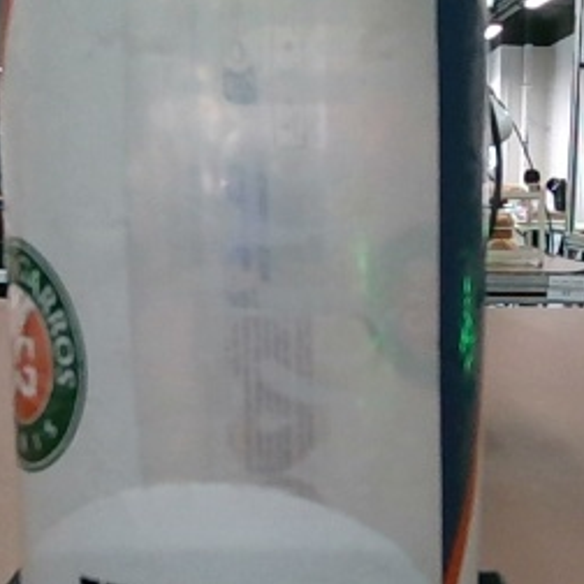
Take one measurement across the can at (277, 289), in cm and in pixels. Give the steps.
Actual size ≈ 5.8 cm
Edge pixels: (10, 289), (480, 289)
Apparent size = 480 − 10 = 470 px
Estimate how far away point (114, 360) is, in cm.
10.2
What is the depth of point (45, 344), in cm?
10.7
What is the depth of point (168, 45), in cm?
9.6
